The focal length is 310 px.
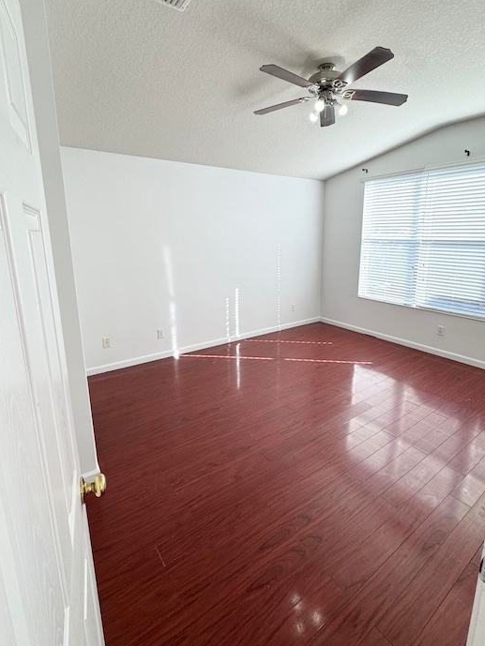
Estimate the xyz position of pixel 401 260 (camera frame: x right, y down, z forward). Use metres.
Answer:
(2.12, -0.86, 4.02)

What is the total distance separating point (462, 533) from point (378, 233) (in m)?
3.57

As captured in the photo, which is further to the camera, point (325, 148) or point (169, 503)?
point (325, 148)

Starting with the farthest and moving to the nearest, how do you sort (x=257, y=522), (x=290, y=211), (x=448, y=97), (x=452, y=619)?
(x=290, y=211)
(x=448, y=97)
(x=257, y=522)
(x=452, y=619)

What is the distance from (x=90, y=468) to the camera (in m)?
2.06

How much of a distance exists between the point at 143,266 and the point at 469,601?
11.6 feet

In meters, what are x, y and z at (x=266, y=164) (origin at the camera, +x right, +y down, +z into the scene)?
(0.32, -2.03, 3.82)

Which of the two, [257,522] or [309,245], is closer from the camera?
[257,522]

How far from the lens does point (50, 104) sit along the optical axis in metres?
1.52

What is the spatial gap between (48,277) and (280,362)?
3187 mm

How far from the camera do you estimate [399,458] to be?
7.24ft

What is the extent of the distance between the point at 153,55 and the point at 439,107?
2629mm

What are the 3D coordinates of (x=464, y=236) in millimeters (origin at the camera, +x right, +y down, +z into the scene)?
(2516, -988, 3347)

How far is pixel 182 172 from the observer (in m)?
3.57

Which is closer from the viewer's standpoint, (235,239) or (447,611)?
(447,611)

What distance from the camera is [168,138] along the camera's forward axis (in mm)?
2924

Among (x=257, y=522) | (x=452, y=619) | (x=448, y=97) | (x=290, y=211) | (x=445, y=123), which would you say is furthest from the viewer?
(x=290, y=211)

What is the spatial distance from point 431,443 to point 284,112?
2930mm

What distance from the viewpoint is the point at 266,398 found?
3004mm

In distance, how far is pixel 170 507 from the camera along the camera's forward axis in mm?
1880

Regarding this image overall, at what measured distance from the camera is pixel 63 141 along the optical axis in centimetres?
283

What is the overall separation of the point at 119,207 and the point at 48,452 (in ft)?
10.6

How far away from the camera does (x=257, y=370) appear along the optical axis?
141 inches
